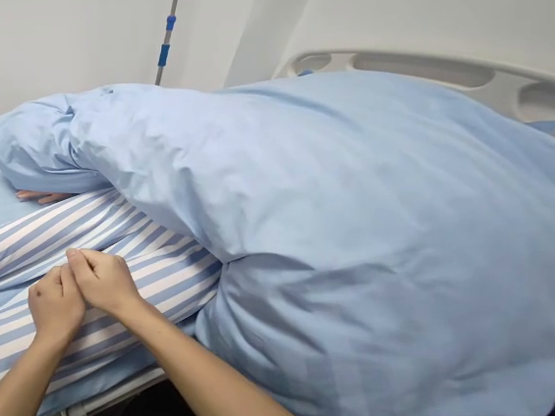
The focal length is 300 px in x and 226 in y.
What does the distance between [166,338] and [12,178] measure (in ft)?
1.922

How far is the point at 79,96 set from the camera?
536 mm

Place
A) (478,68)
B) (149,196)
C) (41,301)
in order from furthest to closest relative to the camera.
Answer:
(478,68) → (149,196) → (41,301)

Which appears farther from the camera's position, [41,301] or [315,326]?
[315,326]

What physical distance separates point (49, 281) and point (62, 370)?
13.9cm

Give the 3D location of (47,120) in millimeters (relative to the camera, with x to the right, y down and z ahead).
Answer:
(-394, -228, 467)

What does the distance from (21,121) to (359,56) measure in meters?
1.253

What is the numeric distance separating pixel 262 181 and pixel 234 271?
0.136 metres

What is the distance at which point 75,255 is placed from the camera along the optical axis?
297 millimetres

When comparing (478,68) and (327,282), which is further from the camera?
(478,68)

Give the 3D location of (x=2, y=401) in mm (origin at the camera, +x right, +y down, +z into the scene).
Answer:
(-198, 213, 184)

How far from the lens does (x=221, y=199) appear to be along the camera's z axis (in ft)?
1.166

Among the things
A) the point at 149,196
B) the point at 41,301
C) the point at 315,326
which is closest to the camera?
the point at 41,301

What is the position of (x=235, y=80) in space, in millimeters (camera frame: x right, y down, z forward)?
(-152, -739, 1437)

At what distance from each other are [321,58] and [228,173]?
1.236 metres

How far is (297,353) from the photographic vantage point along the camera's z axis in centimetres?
36.2

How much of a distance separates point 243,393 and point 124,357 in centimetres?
19.4

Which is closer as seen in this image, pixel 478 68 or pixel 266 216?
pixel 266 216

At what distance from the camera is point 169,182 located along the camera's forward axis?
37.9cm

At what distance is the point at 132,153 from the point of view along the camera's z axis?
402mm

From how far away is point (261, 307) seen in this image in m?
0.365

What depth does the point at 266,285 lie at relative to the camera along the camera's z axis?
349mm

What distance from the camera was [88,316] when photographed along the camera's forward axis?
323 mm
